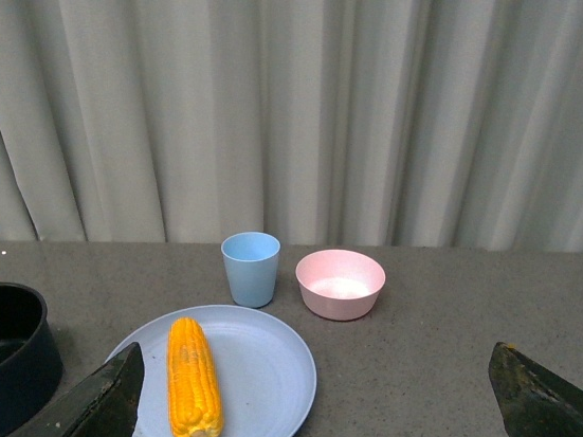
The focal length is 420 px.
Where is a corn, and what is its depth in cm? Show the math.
Pixel: (195, 407)
Opposite edges: (168, 383), (217, 381)
Size in the image = √((217 - 168)² + (383 - 381)²) = 49 px
Real size ≈ 4.6 cm
Depth = focal length · real size / size in the image = 420 · 4.6 / 49 = 39.4 cm
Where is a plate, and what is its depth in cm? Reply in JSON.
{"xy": [266, 369], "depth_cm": 46.9}
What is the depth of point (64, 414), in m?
0.074
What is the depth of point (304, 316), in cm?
55.9
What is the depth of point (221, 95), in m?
0.598
